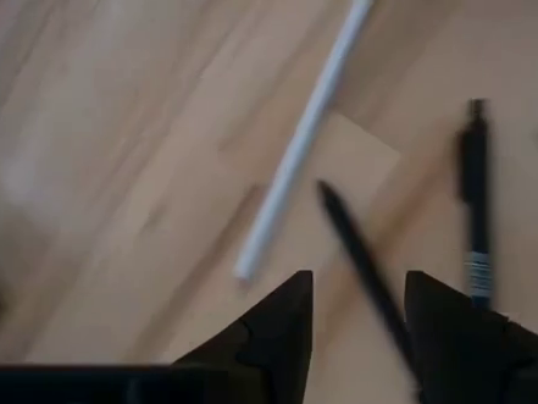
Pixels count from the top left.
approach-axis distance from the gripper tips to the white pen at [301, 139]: 3.6 inches
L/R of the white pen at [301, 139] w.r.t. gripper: Left
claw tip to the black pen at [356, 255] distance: 2.7 inches
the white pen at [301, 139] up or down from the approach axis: Up
